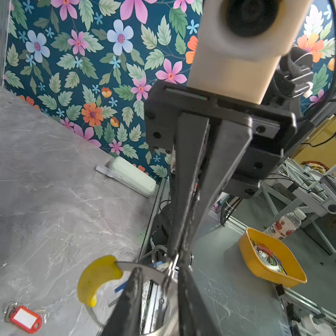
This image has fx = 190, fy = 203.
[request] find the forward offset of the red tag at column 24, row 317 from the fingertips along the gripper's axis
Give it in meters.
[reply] Looks like 0.107m.
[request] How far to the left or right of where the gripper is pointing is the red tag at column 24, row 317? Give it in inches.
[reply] My estimate is 8.4in to the left.
